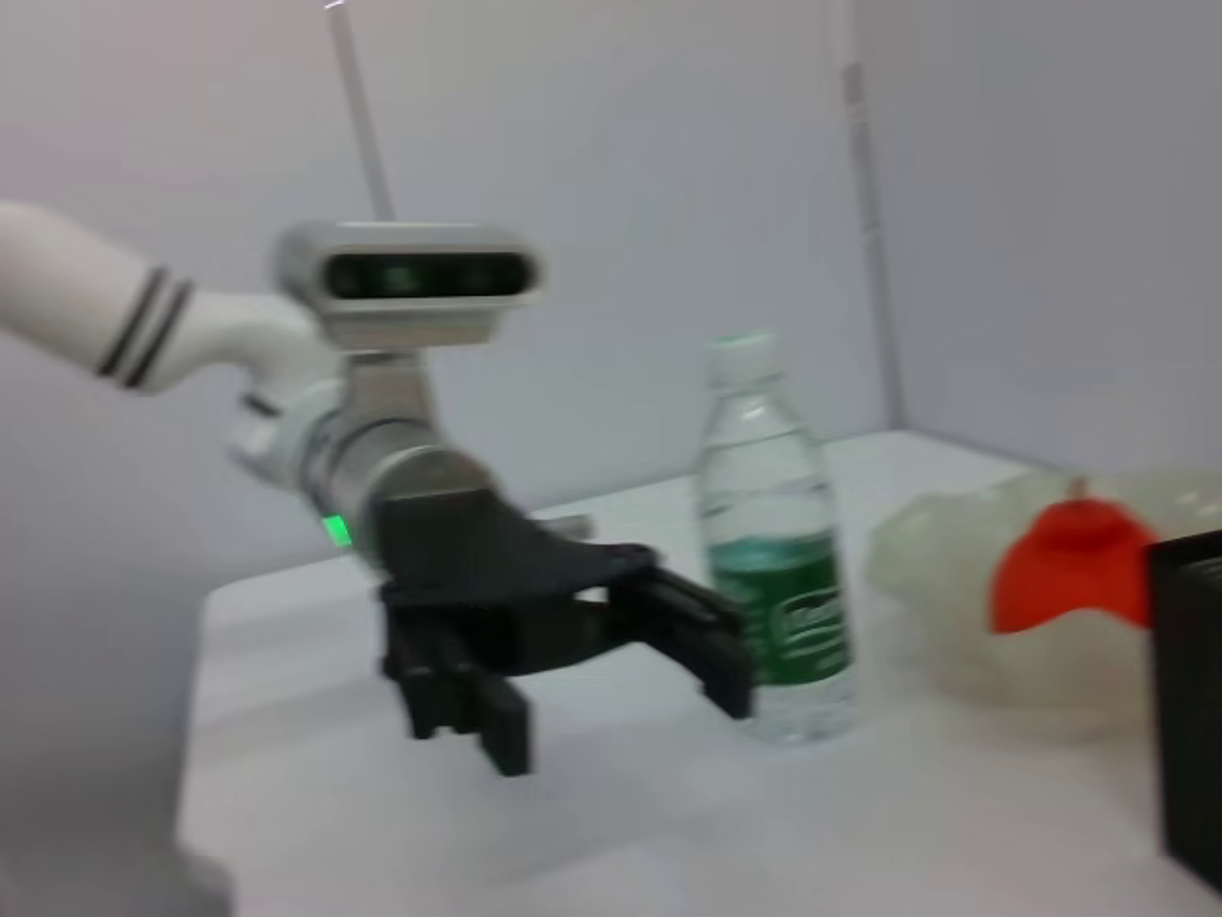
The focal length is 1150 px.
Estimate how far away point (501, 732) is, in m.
0.340
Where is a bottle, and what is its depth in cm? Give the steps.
Location: (760, 478)
Edge pixels: (745, 336), (795, 742)
Size in the image = sqrt((795 - 745)^2 + (742 - 336)^2) = 409 px
Actual size ≈ 17.7 cm
Depth = focal length * actual size / size in the image = 1150 * 17.7 / 409 = 49.8 cm
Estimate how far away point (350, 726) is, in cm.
59.1
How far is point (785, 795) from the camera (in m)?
0.464
